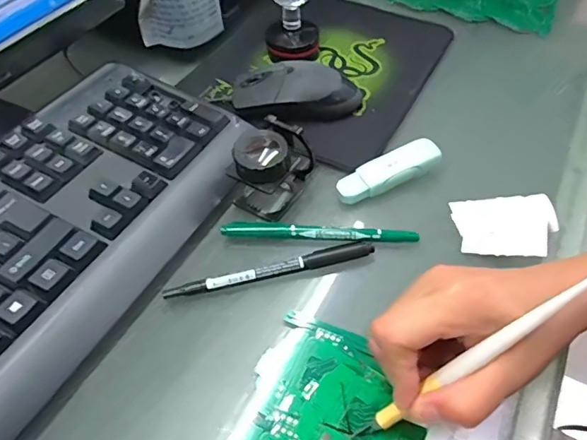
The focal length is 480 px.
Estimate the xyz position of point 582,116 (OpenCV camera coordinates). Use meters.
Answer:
(0.266, -0.095, 0.417)

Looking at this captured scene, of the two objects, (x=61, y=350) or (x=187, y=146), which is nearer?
(x=61, y=350)

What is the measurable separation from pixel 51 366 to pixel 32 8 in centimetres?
26.3

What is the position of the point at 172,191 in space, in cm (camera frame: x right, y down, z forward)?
(-8.6, -2.1, 36.2)

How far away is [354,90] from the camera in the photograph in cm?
43.2

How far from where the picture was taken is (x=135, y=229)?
344 millimetres

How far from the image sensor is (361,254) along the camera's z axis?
335 millimetres

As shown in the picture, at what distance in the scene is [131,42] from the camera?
0.514 metres

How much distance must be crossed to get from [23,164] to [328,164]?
218 millimetres

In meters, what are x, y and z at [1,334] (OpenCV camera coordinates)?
(-0.160, 0.063, 0.289)

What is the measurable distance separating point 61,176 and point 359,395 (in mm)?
250

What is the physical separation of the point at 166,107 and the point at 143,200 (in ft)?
0.310

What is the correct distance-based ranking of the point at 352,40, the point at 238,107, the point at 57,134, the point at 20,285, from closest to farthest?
1. the point at 20,285
2. the point at 57,134
3. the point at 238,107
4. the point at 352,40

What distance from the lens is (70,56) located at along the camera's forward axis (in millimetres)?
501

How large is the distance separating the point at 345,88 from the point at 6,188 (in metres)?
0.268

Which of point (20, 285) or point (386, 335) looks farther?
point (20, 285)

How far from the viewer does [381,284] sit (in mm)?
334

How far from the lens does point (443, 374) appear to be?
0.236 m

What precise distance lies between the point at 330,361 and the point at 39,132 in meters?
0.271

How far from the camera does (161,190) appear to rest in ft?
1.182

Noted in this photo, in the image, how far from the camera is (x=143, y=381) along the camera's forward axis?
0.960 feet

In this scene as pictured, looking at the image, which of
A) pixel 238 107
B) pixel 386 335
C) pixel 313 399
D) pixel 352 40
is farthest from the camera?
pixel 352 40
